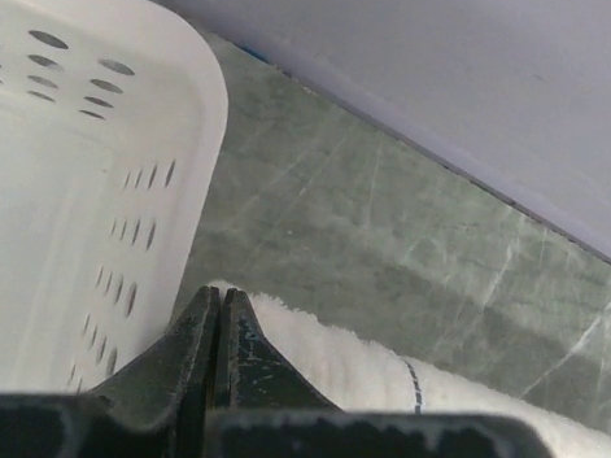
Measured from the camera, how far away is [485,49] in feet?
0.577

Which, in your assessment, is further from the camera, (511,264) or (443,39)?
(511,264)

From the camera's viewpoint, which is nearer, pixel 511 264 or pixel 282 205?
pixel 282 205

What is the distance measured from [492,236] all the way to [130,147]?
16.7cm

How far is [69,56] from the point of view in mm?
118

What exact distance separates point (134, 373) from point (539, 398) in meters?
0.245

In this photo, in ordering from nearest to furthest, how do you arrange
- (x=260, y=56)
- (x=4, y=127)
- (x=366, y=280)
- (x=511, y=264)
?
1. (x=4, y=127)
2. (x=260, y=56)
3. (x=366, y=280)
4. (x=511, y=264)

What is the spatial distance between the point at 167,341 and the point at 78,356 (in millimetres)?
83

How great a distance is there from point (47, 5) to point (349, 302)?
0.531ft

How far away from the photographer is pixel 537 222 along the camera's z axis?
0.274 meters

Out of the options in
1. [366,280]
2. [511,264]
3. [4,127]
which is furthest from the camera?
[511,264]

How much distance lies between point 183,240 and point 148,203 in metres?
0.026

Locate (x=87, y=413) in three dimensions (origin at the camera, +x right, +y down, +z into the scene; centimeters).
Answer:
(-1.3, 1.1, 3.3)

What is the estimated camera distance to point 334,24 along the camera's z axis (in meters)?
0.188

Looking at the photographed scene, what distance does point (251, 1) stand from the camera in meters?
0.190

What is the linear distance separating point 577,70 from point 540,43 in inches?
0.62

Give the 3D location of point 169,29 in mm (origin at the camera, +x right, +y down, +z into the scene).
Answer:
(-28, -40, 111)

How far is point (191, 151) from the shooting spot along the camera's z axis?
11.5 centimetres

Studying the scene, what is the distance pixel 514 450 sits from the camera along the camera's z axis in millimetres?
33

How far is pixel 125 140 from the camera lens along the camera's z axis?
6.97 inches

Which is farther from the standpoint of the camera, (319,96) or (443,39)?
(319,96)

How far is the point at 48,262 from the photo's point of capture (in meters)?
0.176

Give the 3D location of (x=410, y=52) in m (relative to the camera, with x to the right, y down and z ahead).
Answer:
(0.034, -0.058, 0.190)
